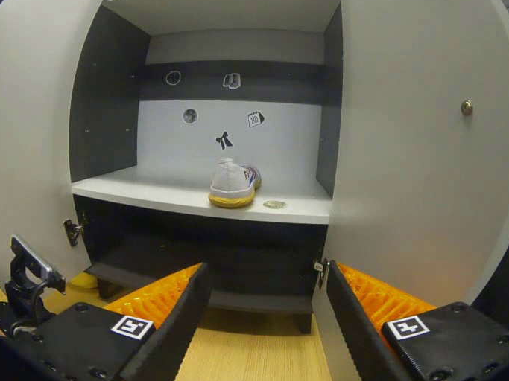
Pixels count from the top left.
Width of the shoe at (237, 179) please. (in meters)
0.065
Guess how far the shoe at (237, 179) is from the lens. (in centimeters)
33.5
